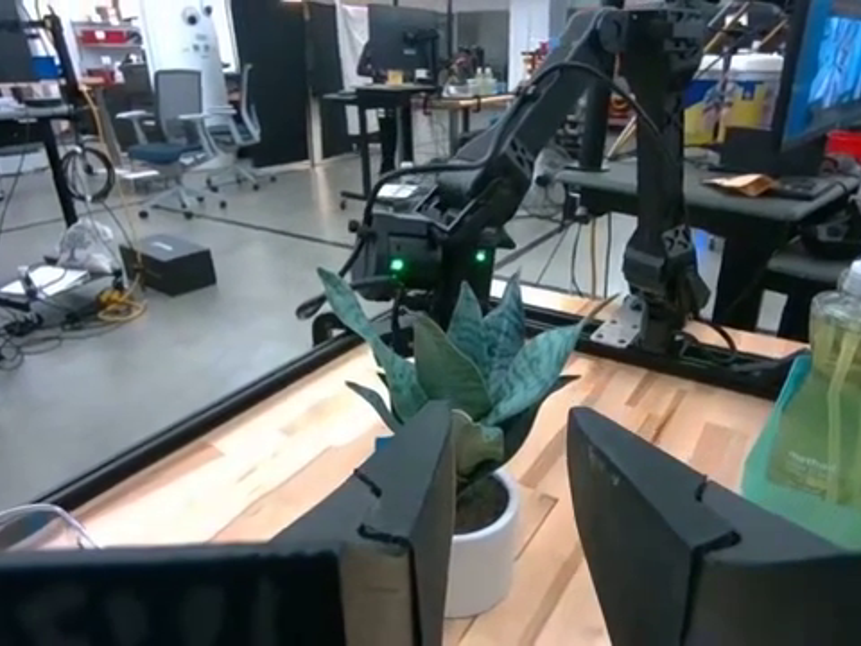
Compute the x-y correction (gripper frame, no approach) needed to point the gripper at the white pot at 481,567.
The gripper should go 0.1 cm to the right and 23.1 cm down.
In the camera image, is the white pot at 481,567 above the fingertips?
No.
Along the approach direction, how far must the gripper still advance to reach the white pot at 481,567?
Estimated 21.7 cm.
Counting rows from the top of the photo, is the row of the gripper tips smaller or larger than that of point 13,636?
The row number is smaller for the gripper tips.
